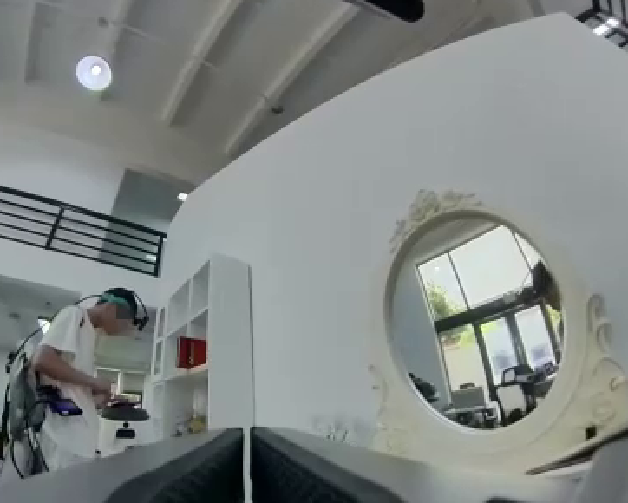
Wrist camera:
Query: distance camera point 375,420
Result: 69 cm.
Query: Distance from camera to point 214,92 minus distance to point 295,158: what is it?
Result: 280 cm.
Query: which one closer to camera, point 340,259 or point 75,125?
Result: Point 340,259.
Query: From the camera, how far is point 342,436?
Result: 64 cm.
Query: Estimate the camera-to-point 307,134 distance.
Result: 150 cm.
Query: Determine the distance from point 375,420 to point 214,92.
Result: 535 cm.
